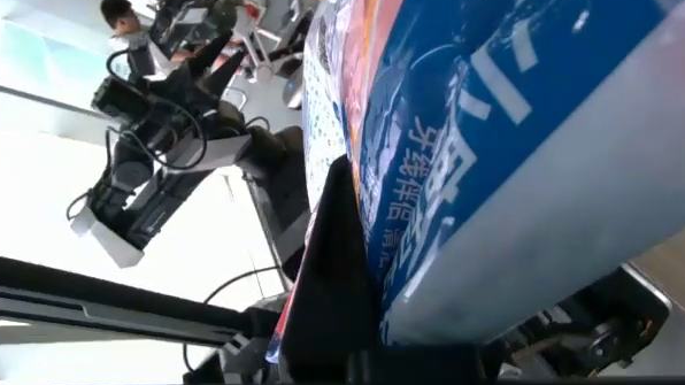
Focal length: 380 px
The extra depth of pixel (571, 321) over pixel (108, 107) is 438 millimetres.
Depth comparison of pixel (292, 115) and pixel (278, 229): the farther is pixel (292, 115).
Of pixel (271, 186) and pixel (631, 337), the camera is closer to pixel (271, 186).
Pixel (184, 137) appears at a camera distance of 571 millimetres.
